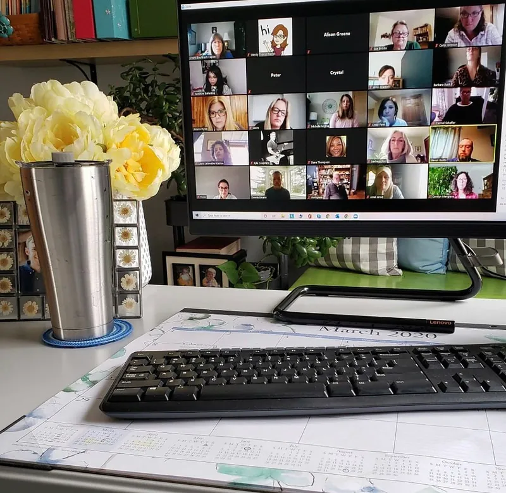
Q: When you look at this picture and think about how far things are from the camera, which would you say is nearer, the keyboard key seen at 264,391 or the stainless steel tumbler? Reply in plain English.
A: The keyboard key is in front.
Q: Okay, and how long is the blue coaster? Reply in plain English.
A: It's 10 centimetres long.
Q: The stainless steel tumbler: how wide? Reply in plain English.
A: Best guess: 8 centimetres.
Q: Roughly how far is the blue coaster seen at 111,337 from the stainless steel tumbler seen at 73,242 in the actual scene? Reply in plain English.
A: I get 12 centimetres.
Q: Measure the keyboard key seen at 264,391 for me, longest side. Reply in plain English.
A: Around 11 centimetres long.
